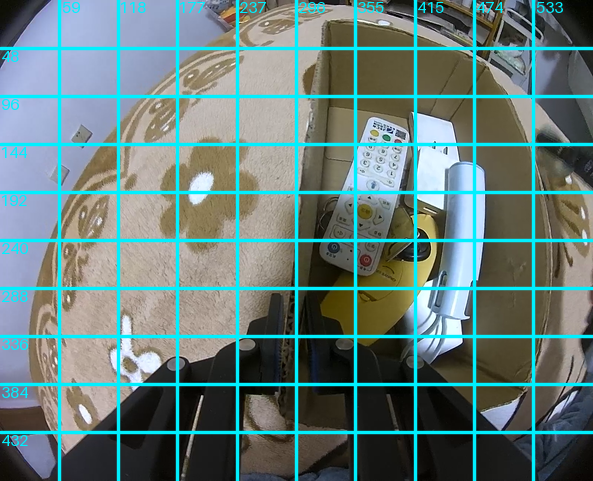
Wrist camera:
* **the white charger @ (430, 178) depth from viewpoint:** 15 cm.
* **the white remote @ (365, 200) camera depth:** 16 cm.
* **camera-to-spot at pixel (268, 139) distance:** 22 cm.
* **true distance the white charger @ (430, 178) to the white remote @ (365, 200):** 6 cm.
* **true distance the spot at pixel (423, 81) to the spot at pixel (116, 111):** 56 cm.
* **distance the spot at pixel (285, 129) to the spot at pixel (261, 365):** 21 cm.
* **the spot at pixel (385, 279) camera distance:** 15 cm.
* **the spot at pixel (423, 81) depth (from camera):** 14 cm.
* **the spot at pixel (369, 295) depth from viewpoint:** 15 cm.
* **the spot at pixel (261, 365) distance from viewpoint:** 7 cm.
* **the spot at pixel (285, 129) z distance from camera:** 22 cm.
